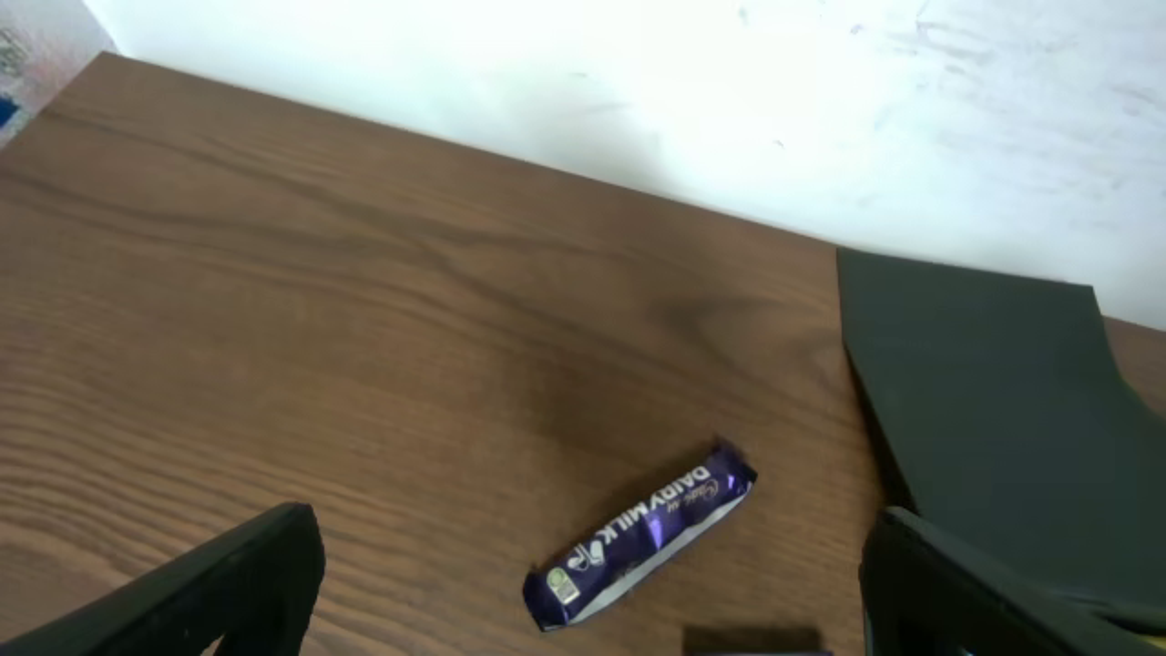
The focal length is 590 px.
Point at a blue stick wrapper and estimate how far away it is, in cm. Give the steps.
Pixel: (569, 591)
Endpoints: (532, 615), (746, 465)
Apparent span = sqrt((746 - 532)^2 + (615 - 465)^2) = 261 px
Actual span ≈ 14.5 cm
Depth = focal length * actual span / apparent span = 590 * 14.5 / 261 = 32.8 cm
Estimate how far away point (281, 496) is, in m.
0.340
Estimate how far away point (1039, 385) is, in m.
0.407
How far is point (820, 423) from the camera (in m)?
0.386
